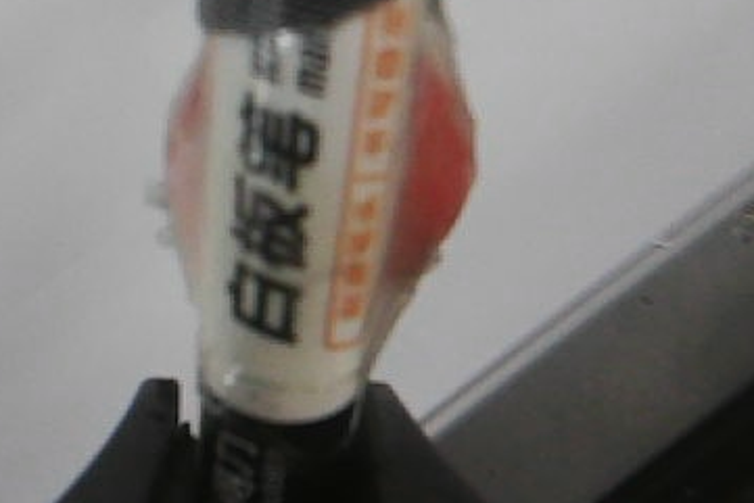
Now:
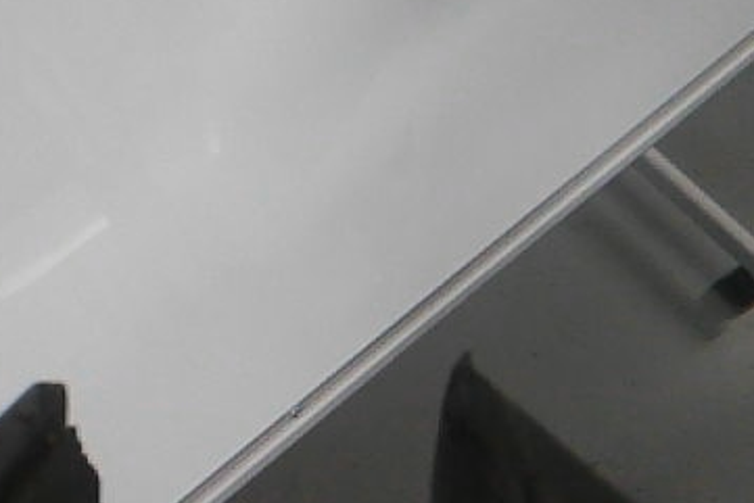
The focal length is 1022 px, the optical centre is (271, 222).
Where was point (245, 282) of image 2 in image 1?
[637, 106]
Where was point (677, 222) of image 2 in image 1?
out of view
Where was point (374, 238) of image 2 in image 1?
out of view
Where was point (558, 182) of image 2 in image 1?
out of view
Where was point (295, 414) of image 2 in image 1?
[666, 244]
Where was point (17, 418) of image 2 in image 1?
on the gripper
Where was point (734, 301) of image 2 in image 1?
out of view
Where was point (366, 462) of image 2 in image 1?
hidden
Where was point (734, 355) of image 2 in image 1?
out of view
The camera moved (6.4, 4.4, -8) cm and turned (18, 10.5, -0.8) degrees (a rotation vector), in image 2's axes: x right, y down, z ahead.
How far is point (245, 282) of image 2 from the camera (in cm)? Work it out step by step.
In image 1: (637, 106)
Lens distortion: small
With the camera's turn undone = (637, 106) rotated by (-18, -10.5, 0.8) degrees = (438, 433)
Disparity in x = 438 - 245 = 193 px
Pixels from centre = 438 - 271 = 167 px
Depth = (focal length * move right - pixels from centre * move ahead) / disparity = (1022 * 6.4 - 167 * (-8)) / 193 = (6540.8 - (-1336)) / 193 = 7876.8 / 193 = 40.8 cm
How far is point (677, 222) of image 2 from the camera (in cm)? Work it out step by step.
In image 1: out of view, so can't triangulate
Depth ~ 130.2 cm
